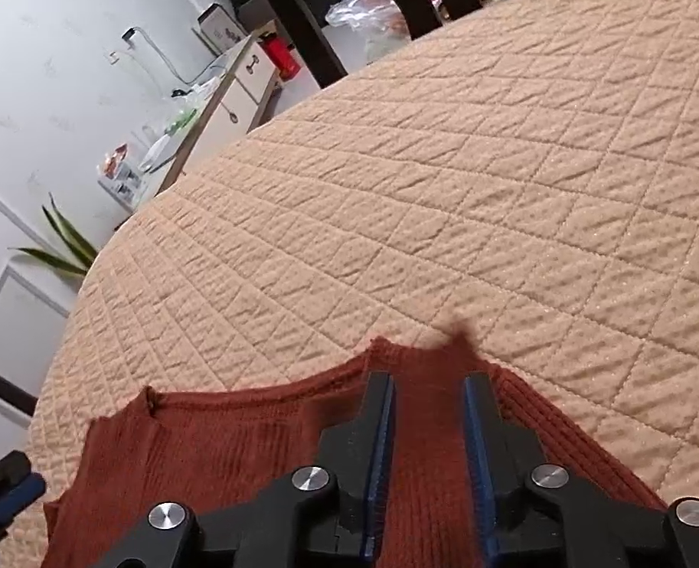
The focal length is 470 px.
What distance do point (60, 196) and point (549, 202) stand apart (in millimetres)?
1914

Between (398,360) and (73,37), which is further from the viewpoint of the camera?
(73,37)

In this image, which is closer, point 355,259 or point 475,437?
point 475,437

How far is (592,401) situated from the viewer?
142 millimetres

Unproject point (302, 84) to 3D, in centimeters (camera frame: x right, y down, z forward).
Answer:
(-31.9, -122.3, 271.2)

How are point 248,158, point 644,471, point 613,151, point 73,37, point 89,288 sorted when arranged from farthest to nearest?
point 73,37 > point 89,288 > point 248,158 > point 613,151 > point 644,471

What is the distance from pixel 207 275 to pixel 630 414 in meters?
0.304

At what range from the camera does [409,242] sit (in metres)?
0.240

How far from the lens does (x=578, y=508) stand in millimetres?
67

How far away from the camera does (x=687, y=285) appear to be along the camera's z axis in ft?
0.455

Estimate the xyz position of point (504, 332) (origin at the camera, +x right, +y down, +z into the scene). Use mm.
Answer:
(61, 20, 178)

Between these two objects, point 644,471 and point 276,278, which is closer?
point 644,471

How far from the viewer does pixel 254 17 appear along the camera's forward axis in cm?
318.8

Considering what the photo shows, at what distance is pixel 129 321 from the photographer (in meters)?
0.400

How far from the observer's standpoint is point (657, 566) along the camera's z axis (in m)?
0.056

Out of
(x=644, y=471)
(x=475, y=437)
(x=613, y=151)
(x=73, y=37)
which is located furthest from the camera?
(x=73, y=37)

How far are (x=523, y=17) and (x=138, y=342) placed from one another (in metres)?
0.411

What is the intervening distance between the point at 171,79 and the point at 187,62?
348 millimetres

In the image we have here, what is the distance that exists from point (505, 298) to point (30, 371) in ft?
5.411

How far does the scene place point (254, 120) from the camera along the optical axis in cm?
239.6

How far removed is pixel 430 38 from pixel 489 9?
6.1 cm

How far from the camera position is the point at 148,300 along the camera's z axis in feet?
1.305

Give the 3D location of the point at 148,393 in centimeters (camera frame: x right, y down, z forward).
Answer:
(-13.6, 7.2, 28.8)
